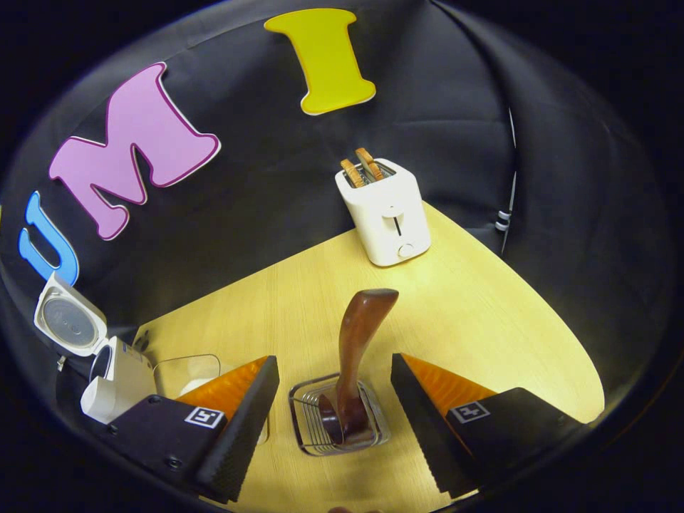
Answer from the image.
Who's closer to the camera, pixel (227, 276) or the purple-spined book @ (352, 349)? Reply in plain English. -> I can't see the purple-spined book here.
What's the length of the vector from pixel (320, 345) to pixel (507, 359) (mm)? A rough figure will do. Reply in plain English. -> Best guess: 283 mm.
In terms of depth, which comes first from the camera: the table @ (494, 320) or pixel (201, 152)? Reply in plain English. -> The table @ (494, 320) sits closer.
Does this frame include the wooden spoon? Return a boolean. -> True
